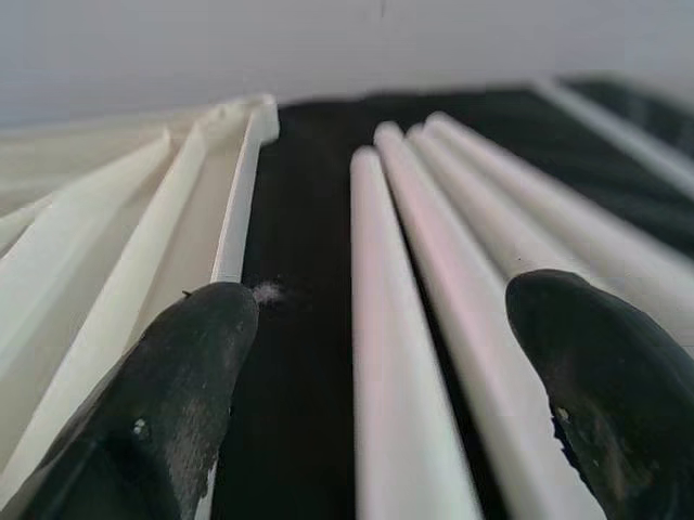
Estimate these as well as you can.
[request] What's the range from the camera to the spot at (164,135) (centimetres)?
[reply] 39.6 centimetres from the camera.
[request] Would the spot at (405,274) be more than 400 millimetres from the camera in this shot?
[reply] no
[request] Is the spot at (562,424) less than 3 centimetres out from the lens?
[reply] no
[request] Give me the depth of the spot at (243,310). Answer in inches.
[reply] It's about 3.5 inches away.
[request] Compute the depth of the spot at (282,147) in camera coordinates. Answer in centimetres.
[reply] Roughly 39.1 centimetres.
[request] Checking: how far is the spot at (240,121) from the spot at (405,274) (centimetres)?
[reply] Around 28.8 centimetres, point to point.
